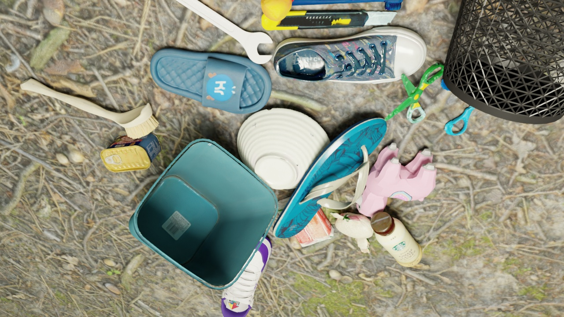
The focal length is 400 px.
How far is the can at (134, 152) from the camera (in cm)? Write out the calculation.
Edges: (100, 156), (161, 149)
True size parallel to the image plane: about 11.9 cm
Size in the image = sqrt((161 - 100)^2 + (156 - 149)^2) = 61 px
Depth = focal length * true size / size in the image = 400 * 11.9 / 61 = 78.0 cm
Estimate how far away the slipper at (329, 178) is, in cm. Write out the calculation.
Edges: (373, 118), (294, 235)
True size parallel to the image plane: about 24.8 cm
Size in the image = sqrt((373 - 294)^2 + (235 - 118)^2) = 141 px
Depth = focal length * true size / size in the image = 400 * 24.8 / 141 = 70.4 cm
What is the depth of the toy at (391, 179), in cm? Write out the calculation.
Edges: (367, 179), (436, 178)
True size parallel to the image plane: about 12.4 cm
Size in the image = sqrt((436 - 367)^2 + (179 - 178)^2) = 69 px
Depth = focal length * true size / size in the image = 400 * 12.4 / 69 = 71.9 cm
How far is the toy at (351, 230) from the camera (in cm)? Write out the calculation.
Edges: (330, 213), (369, 249)
True size parallel to the image plane: about 10.4 cm
Size in the image = sqrt((369 - 330)^2 + (249 - 213)^2) = 53 px
Depth = focal length * true size / size in the image = 400 * 10.4 / 53 = 78.5 cm
